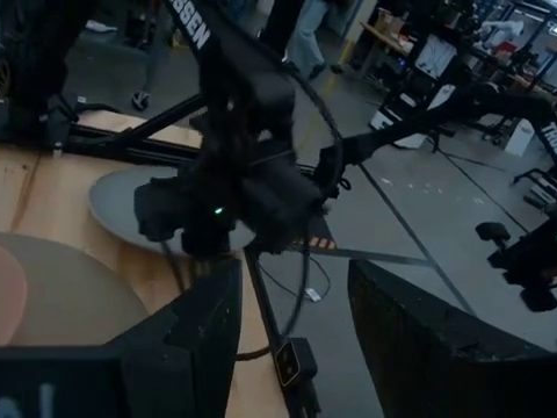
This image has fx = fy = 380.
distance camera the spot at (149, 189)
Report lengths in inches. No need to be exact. 16
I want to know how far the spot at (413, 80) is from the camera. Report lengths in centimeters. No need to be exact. 398
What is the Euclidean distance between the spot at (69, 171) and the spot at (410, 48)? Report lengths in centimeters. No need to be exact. 434
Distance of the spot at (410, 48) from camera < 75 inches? no
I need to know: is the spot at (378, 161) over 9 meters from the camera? no
